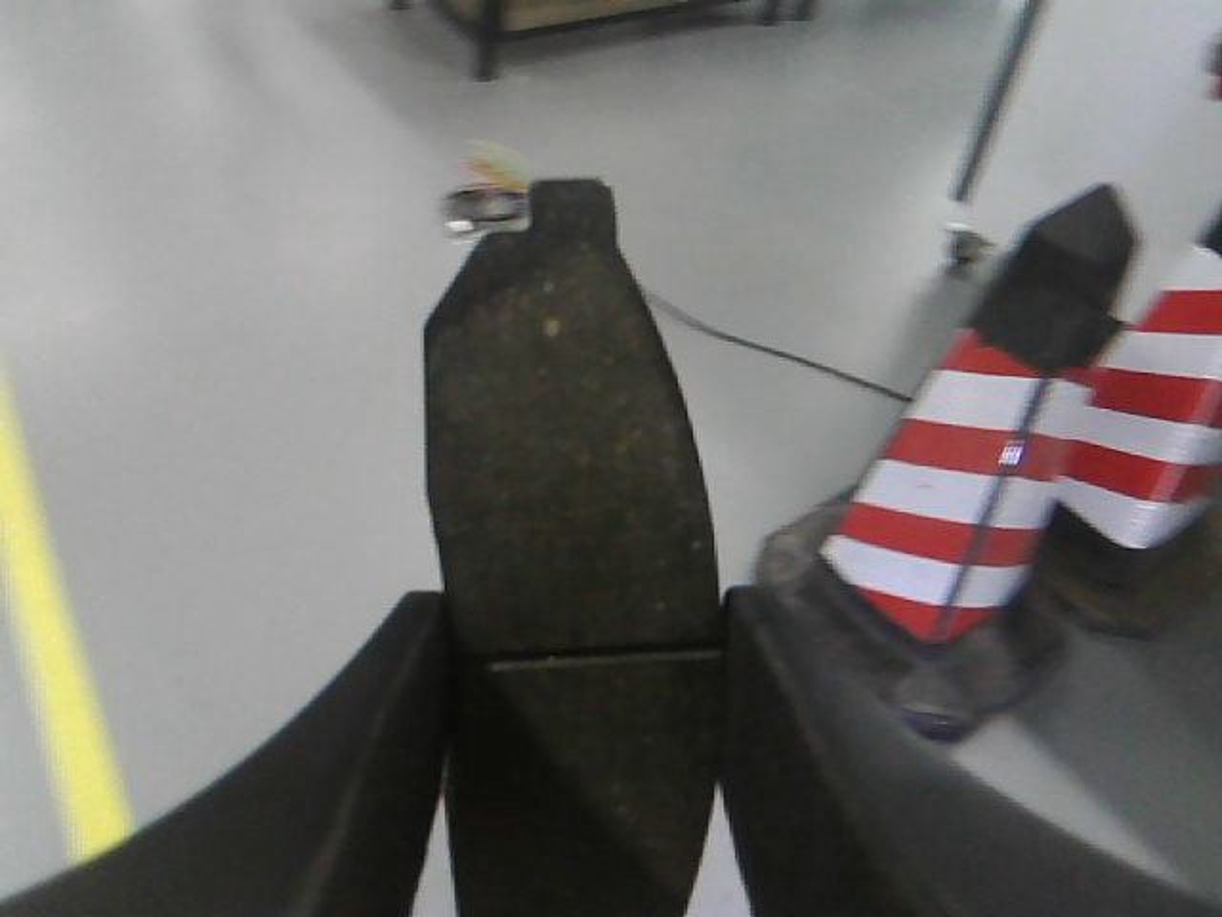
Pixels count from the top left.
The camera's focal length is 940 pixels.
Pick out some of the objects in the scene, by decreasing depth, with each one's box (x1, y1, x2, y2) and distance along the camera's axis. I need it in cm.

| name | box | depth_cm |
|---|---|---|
| small metal object | [443, 185, 529, 239] | 218.0 |
| small metal object | [945, 222, 995, 266] | 212.9 |
| red white striped object | [1058, 246, 1222, 550] | 133.4 |
| red white striped object | [821, 331, 1088, 642] | 116.8 |

